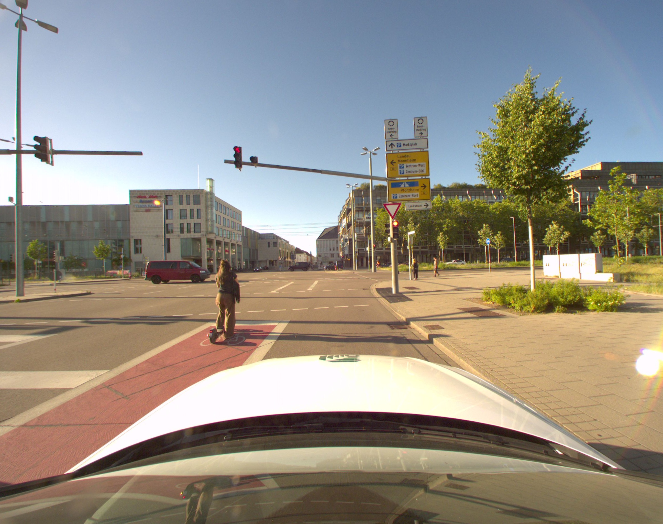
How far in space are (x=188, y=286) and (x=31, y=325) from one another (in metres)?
11.7

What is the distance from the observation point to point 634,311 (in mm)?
5585

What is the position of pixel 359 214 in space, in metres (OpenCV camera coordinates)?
(6.32, -12.27, 67.22)

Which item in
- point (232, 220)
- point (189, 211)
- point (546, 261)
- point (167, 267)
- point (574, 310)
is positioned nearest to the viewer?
point (574, 310)

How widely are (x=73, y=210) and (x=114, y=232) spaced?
10496mm

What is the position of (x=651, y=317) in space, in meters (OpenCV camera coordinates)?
(6.42, 1.14, 5.05)

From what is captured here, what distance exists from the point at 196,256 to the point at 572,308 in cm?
7164

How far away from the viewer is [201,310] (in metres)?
8.02

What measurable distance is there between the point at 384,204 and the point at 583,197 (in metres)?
90.8

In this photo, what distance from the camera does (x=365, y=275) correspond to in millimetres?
24681

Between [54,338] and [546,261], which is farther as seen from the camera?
[546,261]

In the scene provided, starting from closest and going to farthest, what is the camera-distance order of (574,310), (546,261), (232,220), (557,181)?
(574,310) → (557,181) → (546,261) → (232,220)

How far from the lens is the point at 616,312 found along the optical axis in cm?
565

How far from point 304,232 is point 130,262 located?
162 feet

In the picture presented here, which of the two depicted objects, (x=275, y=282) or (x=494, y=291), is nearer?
(x=494, y=291)

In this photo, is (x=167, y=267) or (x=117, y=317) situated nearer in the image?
(x=117, y=317)

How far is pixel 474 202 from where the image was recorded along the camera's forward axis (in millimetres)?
59334

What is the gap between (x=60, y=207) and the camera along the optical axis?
59.2 metres

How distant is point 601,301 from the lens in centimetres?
584

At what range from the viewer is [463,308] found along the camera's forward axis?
7112mm

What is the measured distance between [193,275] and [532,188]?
916 inches

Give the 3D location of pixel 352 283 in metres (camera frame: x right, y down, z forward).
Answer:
(1.06, 1.51, 16.43)

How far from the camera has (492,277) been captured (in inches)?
676
